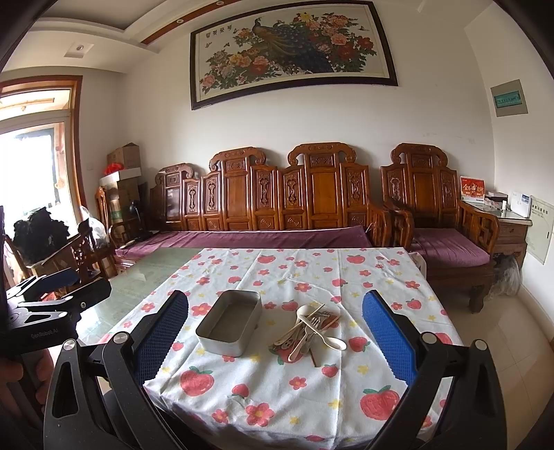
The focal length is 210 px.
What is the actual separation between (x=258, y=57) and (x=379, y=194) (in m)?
1.525

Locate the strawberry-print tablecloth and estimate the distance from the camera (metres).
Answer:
(277, 390), 0.339 metres

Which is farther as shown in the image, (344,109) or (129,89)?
(129,89)

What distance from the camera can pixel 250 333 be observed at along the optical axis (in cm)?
49.0

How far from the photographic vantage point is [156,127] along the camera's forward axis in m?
1.797

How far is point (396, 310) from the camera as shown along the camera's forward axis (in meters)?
0.507

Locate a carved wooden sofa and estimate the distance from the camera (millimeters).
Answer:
(277, 204), 1643 millimeters

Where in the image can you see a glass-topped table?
[145,273]

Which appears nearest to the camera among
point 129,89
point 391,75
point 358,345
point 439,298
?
point 358,345

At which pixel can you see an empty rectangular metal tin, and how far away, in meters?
[229, 322], 0.552 meters

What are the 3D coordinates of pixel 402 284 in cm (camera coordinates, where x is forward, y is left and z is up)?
(61.6, -43.0, -17.1)

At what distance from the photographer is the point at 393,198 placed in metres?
1.406

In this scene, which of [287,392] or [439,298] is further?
[439,298]

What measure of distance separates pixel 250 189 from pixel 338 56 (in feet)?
4.453

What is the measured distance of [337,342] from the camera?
44.5 centimetres

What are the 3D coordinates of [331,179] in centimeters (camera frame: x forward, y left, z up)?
(151.4, -41.5, 40.1)

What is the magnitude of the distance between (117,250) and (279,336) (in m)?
1.728

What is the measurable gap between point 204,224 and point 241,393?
1652mm

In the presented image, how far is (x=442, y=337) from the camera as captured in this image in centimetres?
36.5

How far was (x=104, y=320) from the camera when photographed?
533mm

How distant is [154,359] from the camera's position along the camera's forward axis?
0.066 meters
